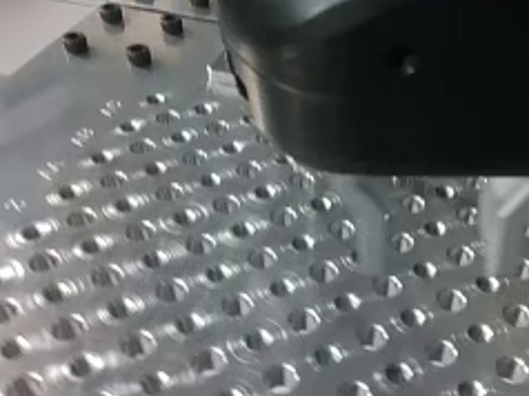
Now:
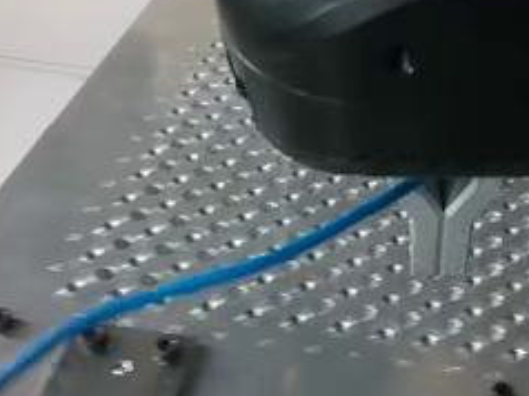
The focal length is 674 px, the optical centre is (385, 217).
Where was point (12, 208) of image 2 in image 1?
out of view
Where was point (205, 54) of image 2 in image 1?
out of view
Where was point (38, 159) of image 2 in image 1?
out of view
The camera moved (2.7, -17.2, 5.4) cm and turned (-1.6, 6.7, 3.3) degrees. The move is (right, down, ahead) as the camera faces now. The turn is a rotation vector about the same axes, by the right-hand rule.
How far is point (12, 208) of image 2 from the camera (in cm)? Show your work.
Same point in image 1: out of view, so can't triangulate
Depth by eye ≈ 33.1 cm
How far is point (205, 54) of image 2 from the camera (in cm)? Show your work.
Same point in image 1: out of view, so can't triangulate
Depth by eye ≈ 45.2 cm
